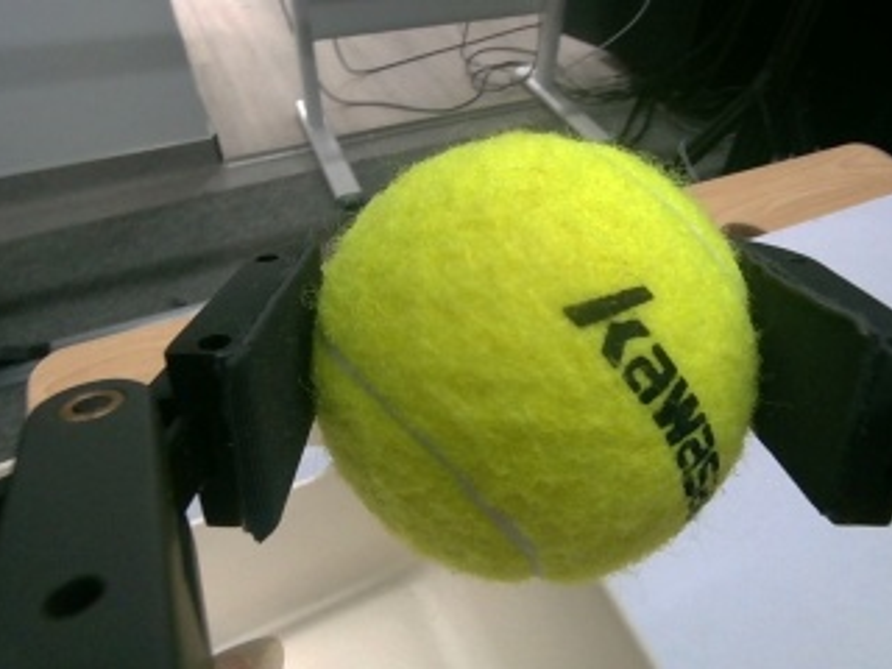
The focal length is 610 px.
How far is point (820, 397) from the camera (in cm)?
8.3
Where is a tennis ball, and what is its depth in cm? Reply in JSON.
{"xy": [536, 338], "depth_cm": 5.9}
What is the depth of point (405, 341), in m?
0.063
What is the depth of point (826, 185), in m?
0.603
